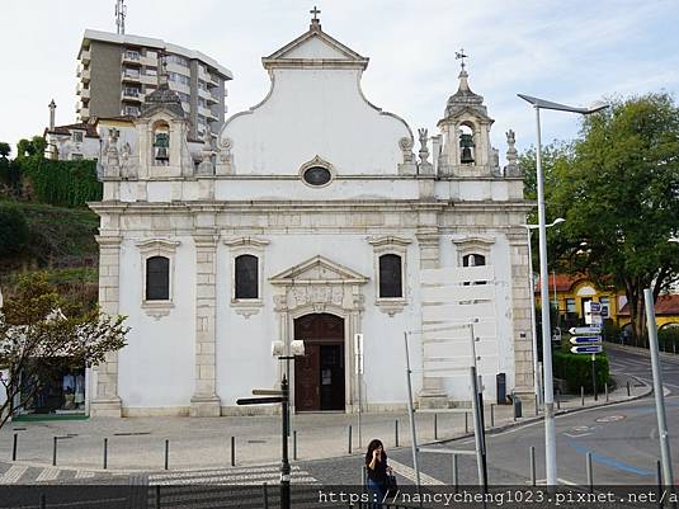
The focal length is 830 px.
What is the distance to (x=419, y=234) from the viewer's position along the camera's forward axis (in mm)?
31362

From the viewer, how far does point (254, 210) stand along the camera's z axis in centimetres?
3127

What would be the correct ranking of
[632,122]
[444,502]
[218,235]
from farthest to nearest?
[632,122]
[218,235]
[444,502]

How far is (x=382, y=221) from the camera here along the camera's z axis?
31579 mm

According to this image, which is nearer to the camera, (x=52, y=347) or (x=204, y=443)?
(x=52, y=347)

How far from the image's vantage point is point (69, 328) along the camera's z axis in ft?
48.1

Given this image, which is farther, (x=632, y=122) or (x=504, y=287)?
(x=632, y=122)

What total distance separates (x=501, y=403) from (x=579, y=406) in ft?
9.37

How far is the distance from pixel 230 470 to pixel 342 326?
41.8 feet

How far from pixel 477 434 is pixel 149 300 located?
20832 mm

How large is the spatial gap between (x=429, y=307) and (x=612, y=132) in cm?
4185

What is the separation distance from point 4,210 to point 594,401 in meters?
37.8

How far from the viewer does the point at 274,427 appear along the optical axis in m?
27.3

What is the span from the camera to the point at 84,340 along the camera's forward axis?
15.4 metres

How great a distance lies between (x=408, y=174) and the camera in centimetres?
3174

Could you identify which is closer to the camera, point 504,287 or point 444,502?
point 444,502

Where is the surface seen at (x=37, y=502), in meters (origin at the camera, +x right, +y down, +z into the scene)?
(-5.57, 4.57, 15.35)

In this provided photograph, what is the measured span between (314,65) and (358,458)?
1731cm

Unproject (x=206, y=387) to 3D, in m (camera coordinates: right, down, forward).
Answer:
(-4.86, 4.86, 30.30)

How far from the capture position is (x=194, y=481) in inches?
683

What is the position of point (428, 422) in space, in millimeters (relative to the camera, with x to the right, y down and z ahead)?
(2948, 5558, 27472)

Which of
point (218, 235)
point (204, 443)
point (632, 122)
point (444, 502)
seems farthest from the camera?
point (632, 122)

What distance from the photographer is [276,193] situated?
3149 centimetres
